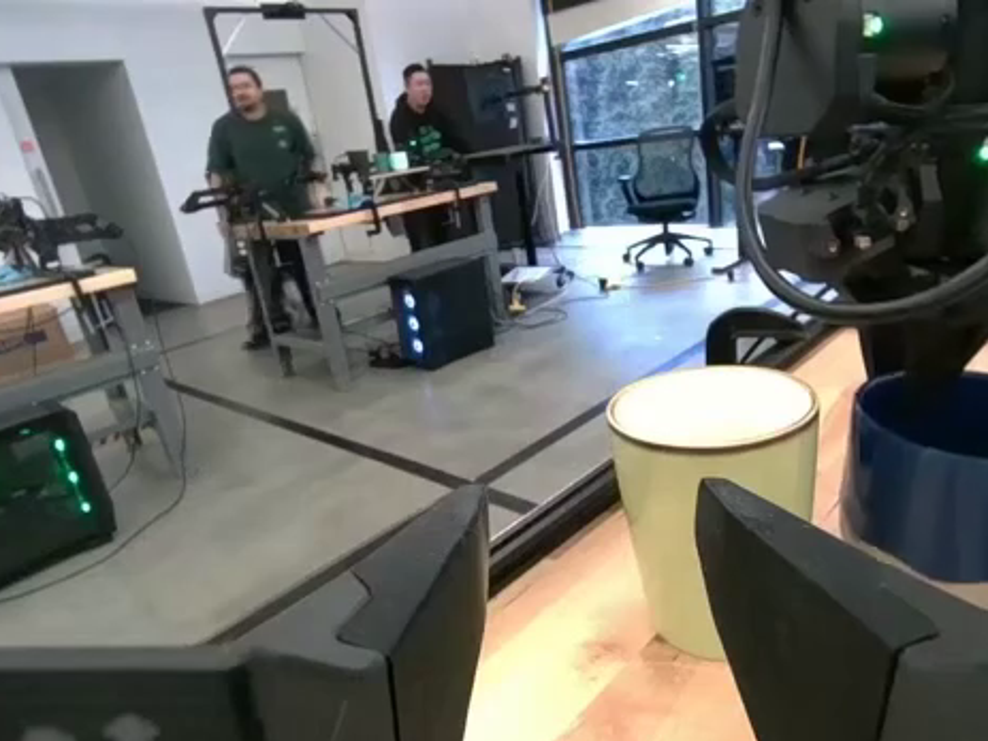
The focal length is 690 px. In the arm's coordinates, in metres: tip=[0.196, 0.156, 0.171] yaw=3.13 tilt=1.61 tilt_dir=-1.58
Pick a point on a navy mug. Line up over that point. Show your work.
Navy mug: at (980, 468)
Where the gripper would land: below the picture
Offset right in the picture: about 0.176 m
Offset up in the picture: about 0.177 m
Picture right, in the arm's axes = (cos(yaw), sin(yaw)) = (cos(3.13), sin(3.13)) = (-1.000, 0.012)
Picture up, in the arm's axes = (-sin(yaw), cos(yaw)) = (-0.012, -1.000)
Move = offset right * picture right + offset up * picture up = 0.176 * (-1.000, 0.012) + 0.177 * (-0.012, -1.000) = (-0.178, -0.175) m
Target = tip + move = (0.196, 0.156) + (-0.178, -0.175) = (0.018, -0.019) m
Distance to move = sqrt((-0.178)^2 + (-0.175)^2) = 0.250 m
Lined up before the move (within 0.02 m)? 0.250 >= 0.02, so no
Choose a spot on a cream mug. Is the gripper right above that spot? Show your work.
Cream mug: at (720, 419)
Where the gripper would land: below the picture
Offset right in the picture: about 0.066 m
Offset up in the picture: about 0.184 m
Picture right, in the arm's axes = (cos(yaw), sin(yaw)) = (cos(3.13), sin(3.13)) = (-1.000, 0.012)
Picture up, in the arm's axes = (-sin(yaw), cos(yaw)) = (-0.012, -1.000)
Move = offset right * picture right + offset up * picture up = 0.066 * (-1.000, 0.012) + 0.184 * (-0.012, -1.000) = (-0.068, -0.183) m
Target = tip + move = (0.196, 0.156) + (-0.068, -0.183) = (0.128, -0.027) m
Distance to move = sqrt((-0.068)^2 + (-0.183)^2) = 0.195 m
Lined up (within 0.02 m)? 0.195 >= 0.02, so no
